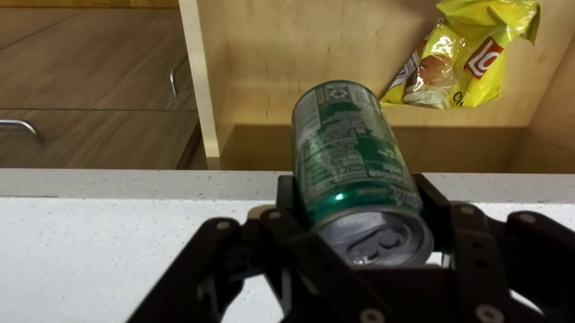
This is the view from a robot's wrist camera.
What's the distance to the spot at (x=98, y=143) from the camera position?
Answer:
Roughly 35.9 cm.
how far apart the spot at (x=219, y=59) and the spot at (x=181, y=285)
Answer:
About 25.3 cm apart.
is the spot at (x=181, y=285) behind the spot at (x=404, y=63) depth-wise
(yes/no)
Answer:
no
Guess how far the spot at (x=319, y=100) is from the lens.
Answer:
Somewhere near 17.1 cm.
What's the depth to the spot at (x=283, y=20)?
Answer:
31.2 cm.
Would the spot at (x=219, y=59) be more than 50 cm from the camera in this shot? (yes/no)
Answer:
no
